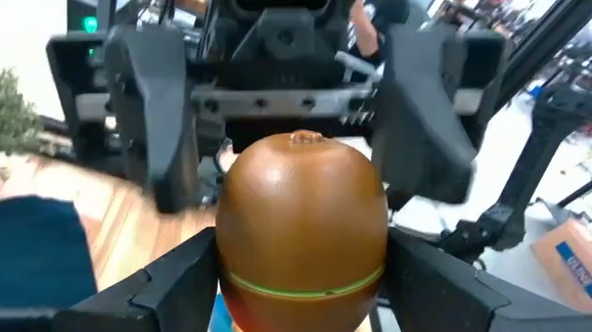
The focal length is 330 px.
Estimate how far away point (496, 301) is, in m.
0.061
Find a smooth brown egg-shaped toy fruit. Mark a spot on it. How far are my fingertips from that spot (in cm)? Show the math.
Where the fingertips would meet: at (305, 244), depth ≈ 11.0 cm
Smooth brown egg-shaped toy fruit: at (301, 215), depth ≈ 8.0 cm
Ahead = object depth - fingertip depth = 8.0 - 11.0 = -3.0 cm
Right of the fingertips ≈ -0.4 cm
Down from the fingertips ≈ -1.2 cm
Straight-line distance = sqrt(ahead^2 + right^2 + down^2) = sqrt((-3.0)^2 + (-0.4)^2 + (-1.2)^2) = 3.3 cm
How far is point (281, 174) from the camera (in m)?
0.083
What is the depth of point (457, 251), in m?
0.710
